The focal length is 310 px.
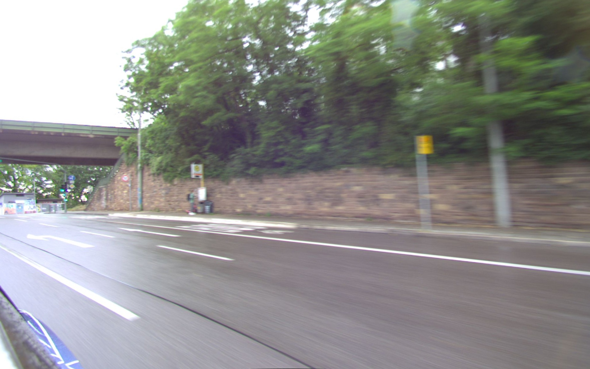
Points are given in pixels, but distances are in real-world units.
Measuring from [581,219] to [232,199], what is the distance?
53.7 feet

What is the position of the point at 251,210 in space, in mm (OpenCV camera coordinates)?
(-2362, 1596, 18710)

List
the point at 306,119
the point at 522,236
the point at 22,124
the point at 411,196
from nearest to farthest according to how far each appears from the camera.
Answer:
1. the point at 522,236
2. the point at 411,196
3. the point at 306,119
4. the point at 22,124

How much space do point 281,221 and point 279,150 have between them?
17.3 feet

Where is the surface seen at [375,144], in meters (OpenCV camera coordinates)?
(4.14, -1.82, 14.84)

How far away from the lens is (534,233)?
28.3 feet

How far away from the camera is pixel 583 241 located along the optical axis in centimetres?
762

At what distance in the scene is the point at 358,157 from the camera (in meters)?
14.2

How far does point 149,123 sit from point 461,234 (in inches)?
1034

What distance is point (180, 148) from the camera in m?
28.1

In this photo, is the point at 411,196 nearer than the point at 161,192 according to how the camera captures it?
Yes

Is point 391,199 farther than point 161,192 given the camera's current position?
No

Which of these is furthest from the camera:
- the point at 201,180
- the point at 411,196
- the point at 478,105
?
the point at 201,180

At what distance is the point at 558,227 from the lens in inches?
385

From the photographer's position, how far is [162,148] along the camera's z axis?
27.0 meters

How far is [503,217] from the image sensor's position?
35.7 ft

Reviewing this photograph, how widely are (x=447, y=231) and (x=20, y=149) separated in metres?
40.5

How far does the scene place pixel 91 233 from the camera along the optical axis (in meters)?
10.4

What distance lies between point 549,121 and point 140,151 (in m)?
28.0

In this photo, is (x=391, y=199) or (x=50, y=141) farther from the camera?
(x=50, y=141)

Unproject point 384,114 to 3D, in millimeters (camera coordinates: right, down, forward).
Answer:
(4165, -2953, 13547)

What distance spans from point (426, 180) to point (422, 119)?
130 inches

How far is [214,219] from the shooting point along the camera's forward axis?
1686 centimetres
